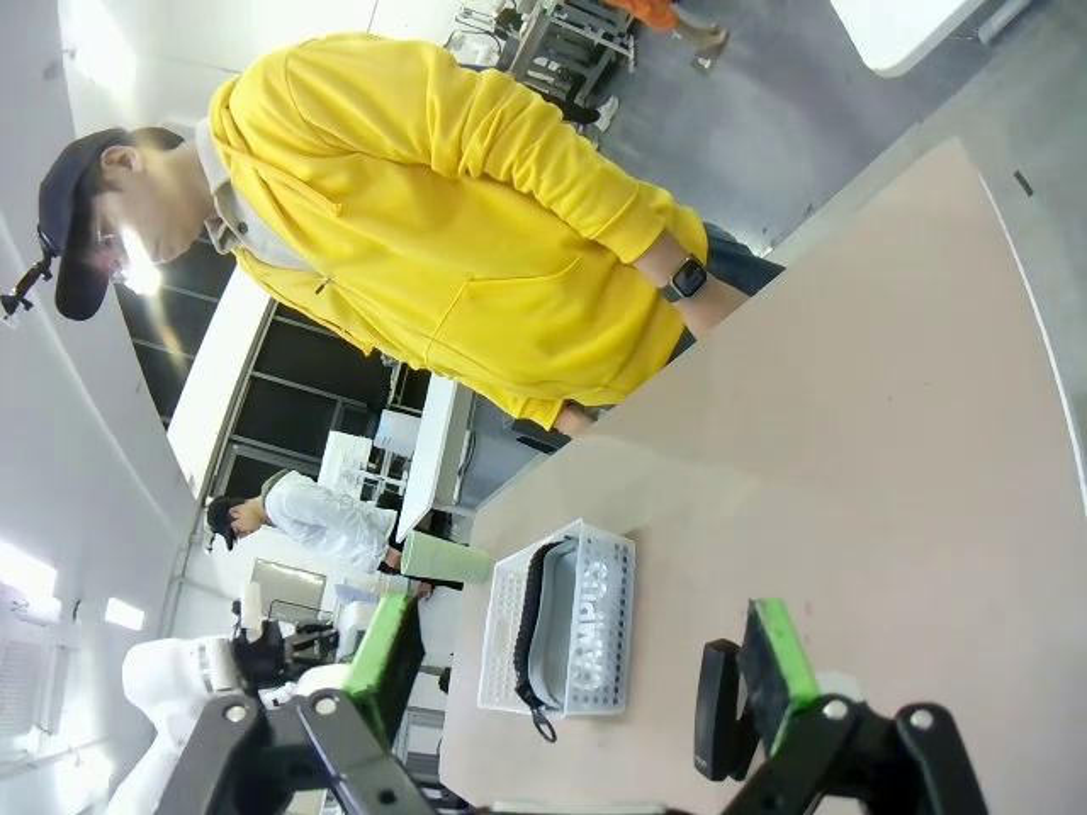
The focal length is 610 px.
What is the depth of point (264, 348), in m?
5.453
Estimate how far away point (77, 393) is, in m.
2.489
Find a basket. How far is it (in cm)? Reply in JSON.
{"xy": [602, 615], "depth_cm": 61.8}
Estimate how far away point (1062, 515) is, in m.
0.242
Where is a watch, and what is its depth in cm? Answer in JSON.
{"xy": [692, 275], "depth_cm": 68.4}
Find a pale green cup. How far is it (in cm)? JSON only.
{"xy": [435, 559], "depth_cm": 111.9}
